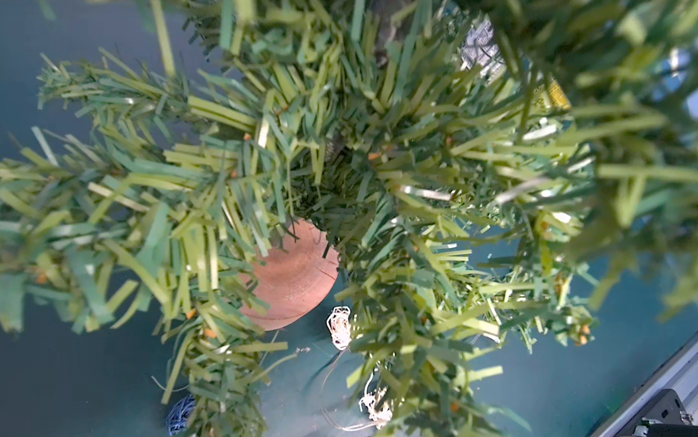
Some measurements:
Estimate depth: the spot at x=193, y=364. 10.4 cm
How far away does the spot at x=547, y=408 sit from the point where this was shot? 33.9 cm
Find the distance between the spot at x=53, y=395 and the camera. 18.8 cm
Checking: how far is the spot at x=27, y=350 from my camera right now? 19.2 cm
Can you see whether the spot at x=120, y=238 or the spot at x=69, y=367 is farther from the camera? the spot at x=69, y=367
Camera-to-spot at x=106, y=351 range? 20.8 cm
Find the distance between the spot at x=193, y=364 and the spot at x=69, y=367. 16.3 cm
